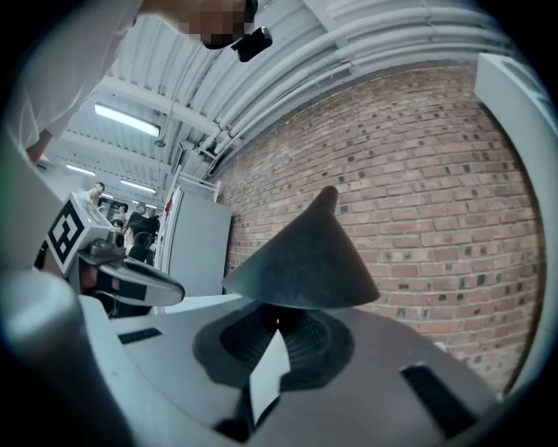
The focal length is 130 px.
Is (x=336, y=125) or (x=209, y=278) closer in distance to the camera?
(x=336, y=125)

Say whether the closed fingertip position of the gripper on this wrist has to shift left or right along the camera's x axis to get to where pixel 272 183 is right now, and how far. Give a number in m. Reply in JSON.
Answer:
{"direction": "left", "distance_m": 0.049}

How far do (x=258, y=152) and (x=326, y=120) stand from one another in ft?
2.645

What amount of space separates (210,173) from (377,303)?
9.963 feet

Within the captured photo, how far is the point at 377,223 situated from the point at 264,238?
73.1 cm

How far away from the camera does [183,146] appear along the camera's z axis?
5.907ft

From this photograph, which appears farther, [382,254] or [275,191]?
[275,191]

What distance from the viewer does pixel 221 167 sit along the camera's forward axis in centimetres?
218.8

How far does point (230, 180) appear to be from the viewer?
5.575 ft

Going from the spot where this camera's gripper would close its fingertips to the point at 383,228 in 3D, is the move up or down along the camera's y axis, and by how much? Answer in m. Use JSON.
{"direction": "up", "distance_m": 0.036}

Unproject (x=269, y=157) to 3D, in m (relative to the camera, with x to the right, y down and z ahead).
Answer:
(-0.090, -0.642, 1.182)

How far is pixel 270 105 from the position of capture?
1.098 m

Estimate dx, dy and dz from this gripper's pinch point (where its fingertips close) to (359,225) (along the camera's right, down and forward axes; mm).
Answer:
(386, -47, 458)

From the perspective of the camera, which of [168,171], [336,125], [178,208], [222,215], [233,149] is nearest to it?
[336,125]

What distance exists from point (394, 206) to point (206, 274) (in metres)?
1.382

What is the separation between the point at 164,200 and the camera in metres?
4.414

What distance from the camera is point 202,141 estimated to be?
1.994 m

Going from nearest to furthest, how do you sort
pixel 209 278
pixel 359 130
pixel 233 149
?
pixel 359 130 → pixel 209 278 → pixel 233 149

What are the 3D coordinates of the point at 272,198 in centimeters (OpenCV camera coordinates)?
(-5.3, -20.3, 102.2)

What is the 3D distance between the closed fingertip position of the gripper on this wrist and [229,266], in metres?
1.291

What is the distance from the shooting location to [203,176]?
248.6cm

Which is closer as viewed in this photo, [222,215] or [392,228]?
[392,228]

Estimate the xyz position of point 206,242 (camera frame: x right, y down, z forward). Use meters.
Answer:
(-0.642, 0.157, 1.067)

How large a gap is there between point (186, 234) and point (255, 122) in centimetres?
137.4

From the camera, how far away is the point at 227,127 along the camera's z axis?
1448 millimetres

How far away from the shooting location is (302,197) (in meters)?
0.830

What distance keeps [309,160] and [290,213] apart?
39.9cm
